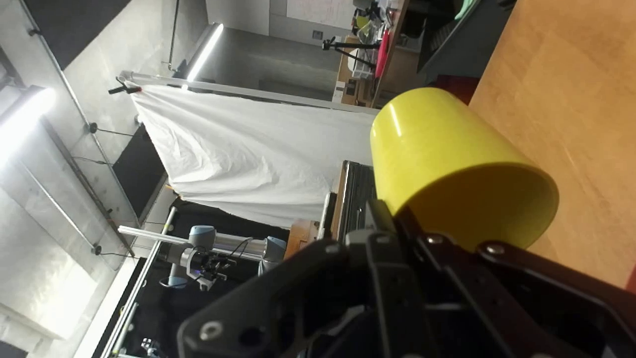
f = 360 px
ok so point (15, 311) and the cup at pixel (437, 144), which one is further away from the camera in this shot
point (15, 311)

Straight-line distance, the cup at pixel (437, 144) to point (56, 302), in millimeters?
5765 millimeters

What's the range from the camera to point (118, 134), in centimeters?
499.8 centimeters

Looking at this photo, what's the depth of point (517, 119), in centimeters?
50.9 centimeters

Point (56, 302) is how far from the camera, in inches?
180.4 inches

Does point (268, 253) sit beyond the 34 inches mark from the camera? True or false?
true

